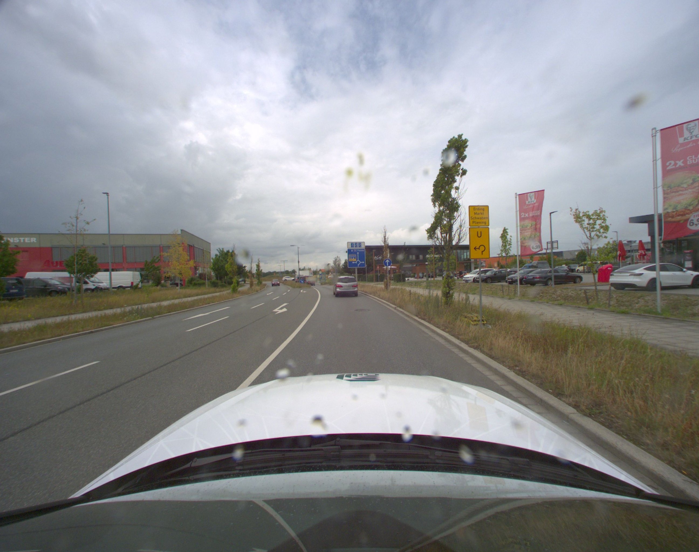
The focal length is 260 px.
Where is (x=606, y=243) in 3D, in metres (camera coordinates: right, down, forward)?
(11.93, -1.45, 12.40)

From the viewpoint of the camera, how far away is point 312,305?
14212 mm

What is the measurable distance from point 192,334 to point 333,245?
29.0m

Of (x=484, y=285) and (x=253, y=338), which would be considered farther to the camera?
(x=484, y=285)

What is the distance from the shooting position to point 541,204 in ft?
53.5

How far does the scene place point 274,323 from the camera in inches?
352

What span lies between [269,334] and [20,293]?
2691 centimetres

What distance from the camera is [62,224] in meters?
16.0

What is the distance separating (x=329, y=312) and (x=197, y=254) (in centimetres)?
6319

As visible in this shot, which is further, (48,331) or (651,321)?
(48,331)

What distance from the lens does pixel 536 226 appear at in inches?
656

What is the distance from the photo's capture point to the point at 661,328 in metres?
5.79

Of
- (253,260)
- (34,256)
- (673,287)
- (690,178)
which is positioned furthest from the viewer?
(34,256)

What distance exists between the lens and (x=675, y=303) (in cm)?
1226

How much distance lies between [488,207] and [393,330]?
14.3ft

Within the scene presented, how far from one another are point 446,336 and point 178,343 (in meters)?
6.51

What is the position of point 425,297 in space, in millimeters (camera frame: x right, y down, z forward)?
(2906, 945, 10690)

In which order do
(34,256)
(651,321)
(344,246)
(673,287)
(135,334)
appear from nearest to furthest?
(651,321) → (135,334) → (673,287) → (344,246) → (34,256)

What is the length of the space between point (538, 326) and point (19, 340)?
14015mm

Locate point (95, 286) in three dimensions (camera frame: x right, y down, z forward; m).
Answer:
(-26.80, 1.25, 27.04)

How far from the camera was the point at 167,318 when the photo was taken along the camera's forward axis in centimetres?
1214

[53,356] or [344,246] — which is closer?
[53,356]

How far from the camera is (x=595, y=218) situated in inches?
505
